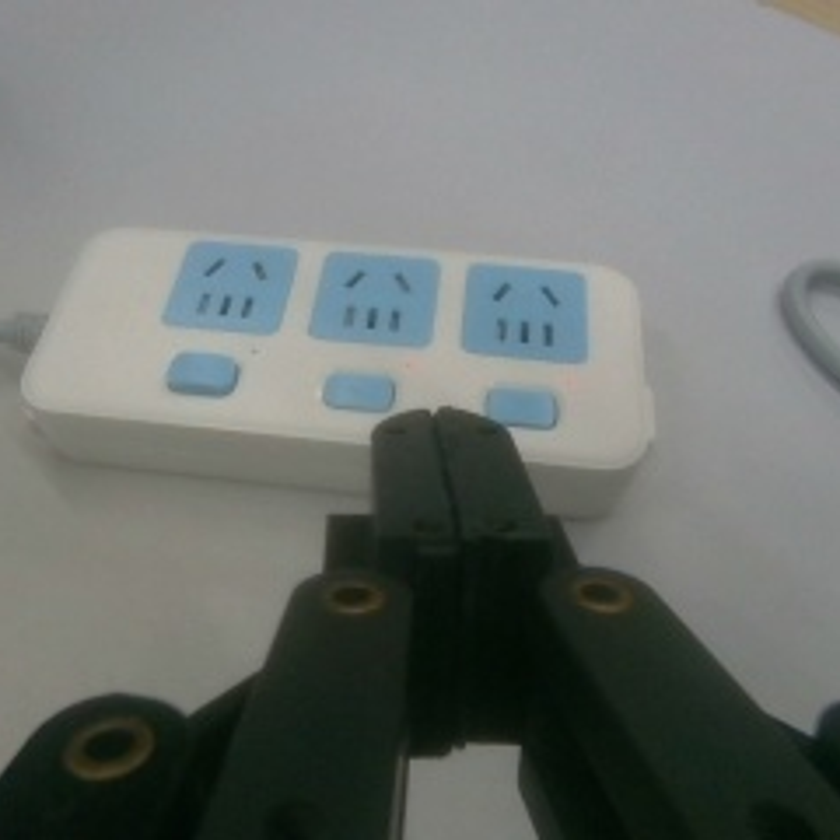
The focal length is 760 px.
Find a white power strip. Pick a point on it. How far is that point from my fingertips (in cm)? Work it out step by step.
Where the fingertips would meet: pixel (425, 478), depth ≈ 11.2 cm
White power strip: pixel (236, 348), depth ≈ 20.7 cm
Forward = object depth - fingertip depth = 20.7 - 11.2 = 9.5 cm
Right of the fingertips ≈ -4.4 cm
Down from the fingertips ≈ -2.8 cm
Total distance = √(forward² + right² + down²) = √(9.5² + (-4.4)² + (-2.8)²) = 10.8 cm
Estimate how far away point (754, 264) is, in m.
0.261
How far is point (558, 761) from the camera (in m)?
0.071
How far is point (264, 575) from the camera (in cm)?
20.3
